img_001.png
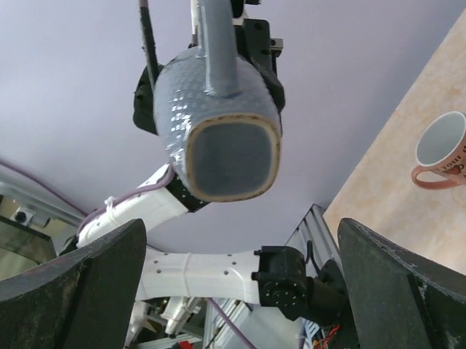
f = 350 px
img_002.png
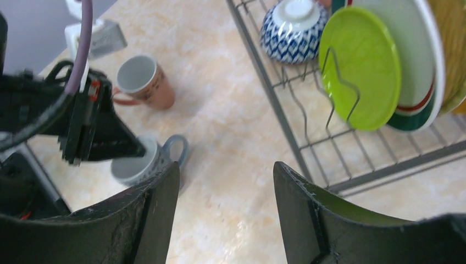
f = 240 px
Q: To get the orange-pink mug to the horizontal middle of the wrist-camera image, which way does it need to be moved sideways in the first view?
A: left
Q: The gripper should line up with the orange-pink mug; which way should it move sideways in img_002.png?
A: left
